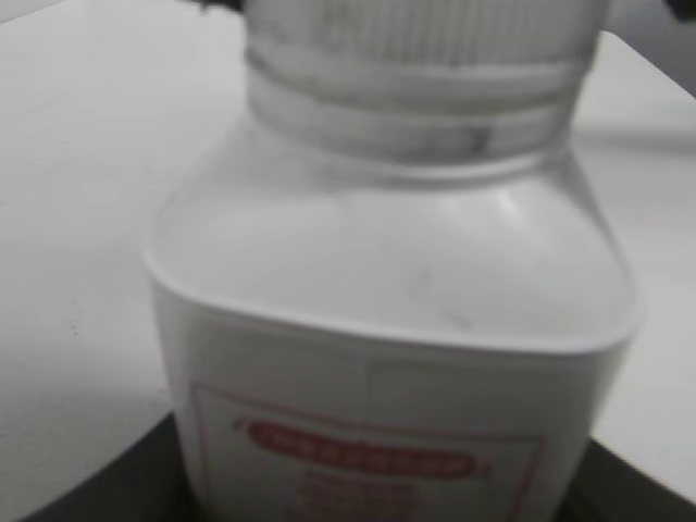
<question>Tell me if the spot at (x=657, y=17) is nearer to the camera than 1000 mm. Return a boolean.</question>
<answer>true</answer>
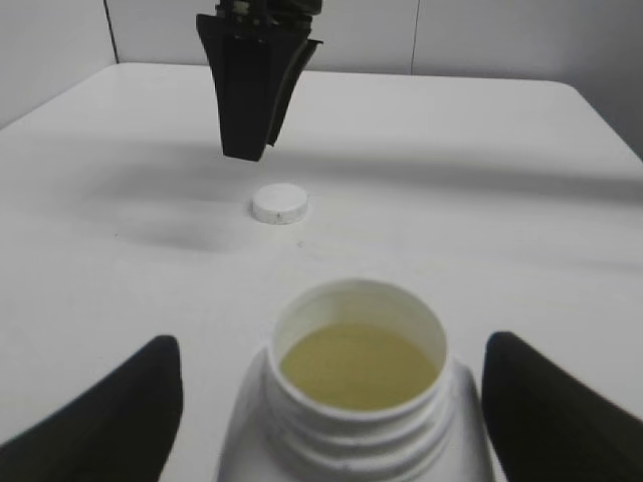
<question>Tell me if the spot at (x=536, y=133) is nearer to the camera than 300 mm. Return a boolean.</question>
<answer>false</answer>
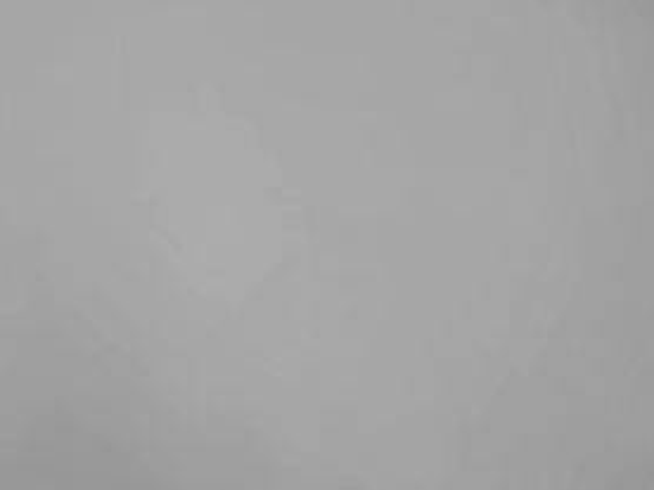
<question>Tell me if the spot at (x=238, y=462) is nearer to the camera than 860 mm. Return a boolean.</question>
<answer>true</answer>
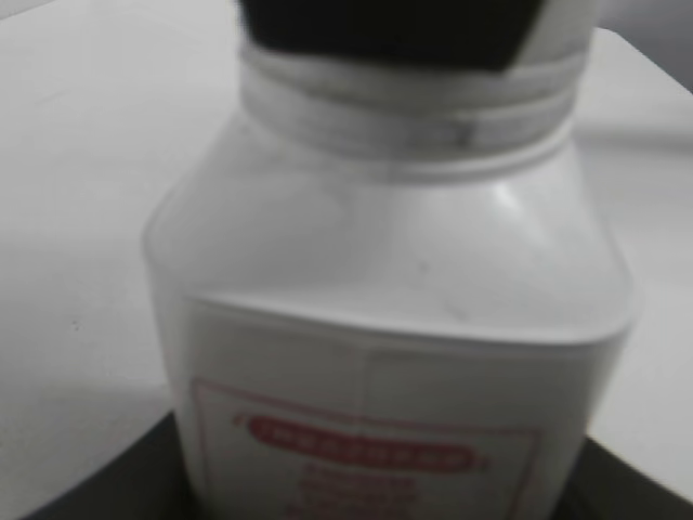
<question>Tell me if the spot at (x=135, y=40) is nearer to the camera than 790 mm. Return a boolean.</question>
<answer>true</answer>
